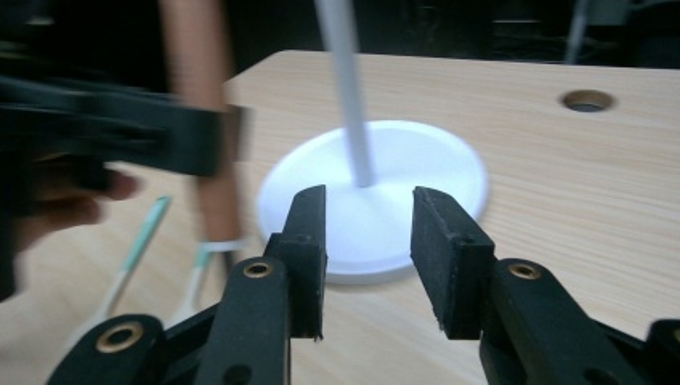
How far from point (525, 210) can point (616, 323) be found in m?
0.097

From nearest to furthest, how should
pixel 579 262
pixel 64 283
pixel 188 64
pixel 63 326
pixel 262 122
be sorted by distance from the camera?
pixel 188 64
pixel 579 262
pixel 63 326
pixel 64 283
pixel 262 122

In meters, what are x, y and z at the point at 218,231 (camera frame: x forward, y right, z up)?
(0.119, -0.041, -0.014)

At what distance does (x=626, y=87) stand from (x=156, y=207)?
1.711 feet

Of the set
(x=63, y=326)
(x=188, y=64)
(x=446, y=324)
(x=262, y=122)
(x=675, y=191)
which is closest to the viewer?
(x=446, y=324)

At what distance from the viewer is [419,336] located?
0.719ft

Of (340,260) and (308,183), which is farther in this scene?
(308,183)

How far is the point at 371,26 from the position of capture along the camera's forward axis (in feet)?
5.058

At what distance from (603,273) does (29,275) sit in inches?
19.47

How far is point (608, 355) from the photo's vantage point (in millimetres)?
50

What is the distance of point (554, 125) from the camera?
1.138 feet

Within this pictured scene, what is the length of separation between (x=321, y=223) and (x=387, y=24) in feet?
5.410

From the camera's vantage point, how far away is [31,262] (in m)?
0.358

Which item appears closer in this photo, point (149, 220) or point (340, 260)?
point (340, 260)

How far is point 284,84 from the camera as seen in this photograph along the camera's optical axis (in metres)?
0.571

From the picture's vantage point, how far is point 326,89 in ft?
1.718

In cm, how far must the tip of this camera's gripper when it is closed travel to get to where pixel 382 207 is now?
18.6

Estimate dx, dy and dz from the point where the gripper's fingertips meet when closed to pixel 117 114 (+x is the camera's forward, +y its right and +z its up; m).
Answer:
(0.001, -0.081, 0.032)

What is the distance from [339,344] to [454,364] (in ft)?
0.235

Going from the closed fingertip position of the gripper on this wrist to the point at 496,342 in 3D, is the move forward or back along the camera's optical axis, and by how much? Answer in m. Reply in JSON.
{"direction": "back", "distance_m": 0.041}

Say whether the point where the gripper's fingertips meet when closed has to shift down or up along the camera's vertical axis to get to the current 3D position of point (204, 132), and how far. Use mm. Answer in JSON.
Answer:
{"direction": "up", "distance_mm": 26}

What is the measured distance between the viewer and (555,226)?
0.258 m

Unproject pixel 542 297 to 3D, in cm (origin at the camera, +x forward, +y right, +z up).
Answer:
(6.3, 3.7, -1.9)

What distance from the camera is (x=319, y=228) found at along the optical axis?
8.2 centimetres

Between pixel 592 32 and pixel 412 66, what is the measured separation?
157.3cm

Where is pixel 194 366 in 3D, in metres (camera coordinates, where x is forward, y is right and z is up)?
(0.061, -0.026, -0.031)
